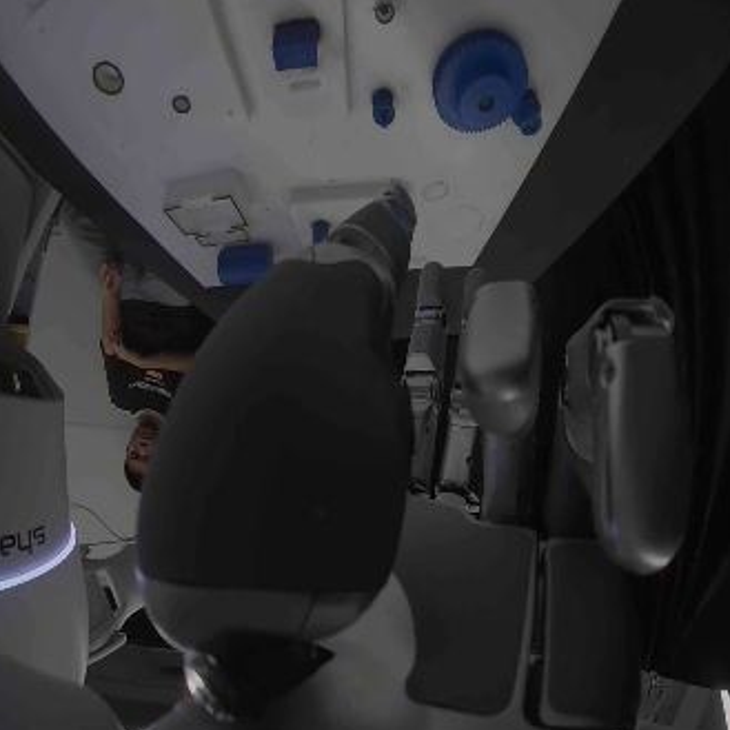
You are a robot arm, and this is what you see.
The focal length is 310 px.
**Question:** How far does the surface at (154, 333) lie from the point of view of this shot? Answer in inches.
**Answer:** Approximately 45.7 inches.

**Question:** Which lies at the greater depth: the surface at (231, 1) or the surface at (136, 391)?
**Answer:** The surface at (136, 391).

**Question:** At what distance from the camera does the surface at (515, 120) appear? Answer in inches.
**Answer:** Approximately 5.8 inches.

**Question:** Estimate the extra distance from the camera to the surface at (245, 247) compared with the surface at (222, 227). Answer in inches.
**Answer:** Approximately 2.1 inches.

